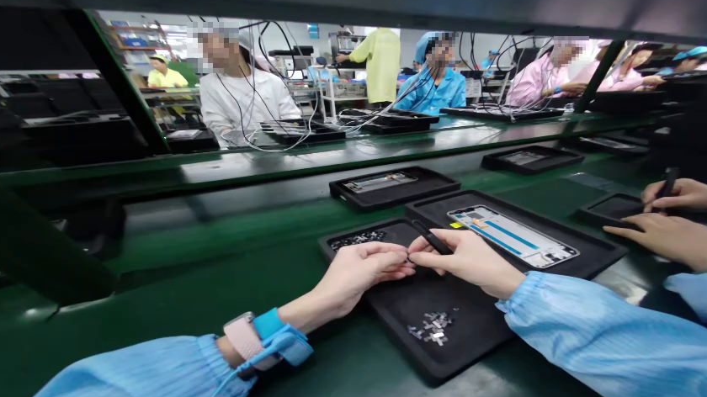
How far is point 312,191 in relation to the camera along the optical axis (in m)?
0.605

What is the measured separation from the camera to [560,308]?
17.5 cm

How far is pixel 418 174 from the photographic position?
0.630 metres

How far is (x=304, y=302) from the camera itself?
200 mm

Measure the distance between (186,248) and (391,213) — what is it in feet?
1.081

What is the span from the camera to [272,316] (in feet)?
0.625

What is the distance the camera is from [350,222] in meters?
0.452

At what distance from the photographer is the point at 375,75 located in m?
3.060

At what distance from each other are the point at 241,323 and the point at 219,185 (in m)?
0.567

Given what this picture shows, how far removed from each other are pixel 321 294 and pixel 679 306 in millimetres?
408

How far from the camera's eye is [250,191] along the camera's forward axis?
0.623 m

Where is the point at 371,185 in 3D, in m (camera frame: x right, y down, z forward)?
(0.041, -0.037, 0.581)

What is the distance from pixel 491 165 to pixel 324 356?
0.688 m

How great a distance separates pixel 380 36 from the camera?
288.8 cm

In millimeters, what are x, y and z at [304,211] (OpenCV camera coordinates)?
(-92, 35, 508)

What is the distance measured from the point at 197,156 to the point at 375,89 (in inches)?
102.16

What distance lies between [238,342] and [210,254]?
0.746ft

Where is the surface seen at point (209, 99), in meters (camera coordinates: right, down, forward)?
(-0.667, -0.607, 1.353)
